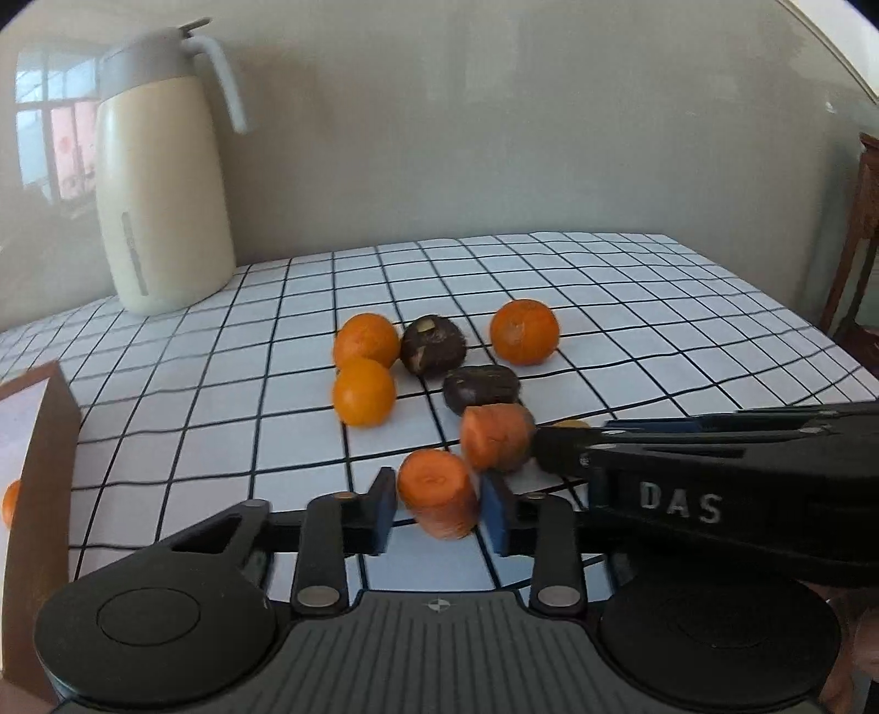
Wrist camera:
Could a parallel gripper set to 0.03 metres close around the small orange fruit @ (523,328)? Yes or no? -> No
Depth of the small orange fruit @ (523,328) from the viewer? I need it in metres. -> Roughly 0.233 metres
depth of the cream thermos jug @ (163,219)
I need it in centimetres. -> Roughly 27.5 centimetres
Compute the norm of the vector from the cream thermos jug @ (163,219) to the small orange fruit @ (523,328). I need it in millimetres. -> Roughly 309 millimetres
